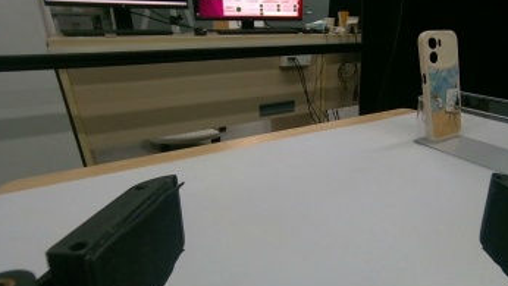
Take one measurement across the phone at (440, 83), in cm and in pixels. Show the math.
True size ≈ 16.6 cm
Opposite edges: (437, 29), (443, 138)
Size in the image = √((443 - 437)² + (138 - 29)²) = 109 px
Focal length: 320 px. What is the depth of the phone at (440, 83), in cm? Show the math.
Depth = focal length × true size / size in the image = 320 × 16.6 / 109 = 48.7 cm
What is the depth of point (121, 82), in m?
1.288
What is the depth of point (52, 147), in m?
1.222
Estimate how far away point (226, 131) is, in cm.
232.5
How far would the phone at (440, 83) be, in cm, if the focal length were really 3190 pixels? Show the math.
Depth = focal length × true size / size in the image = 3190 × 16.6 / 109 = 485.8 cm
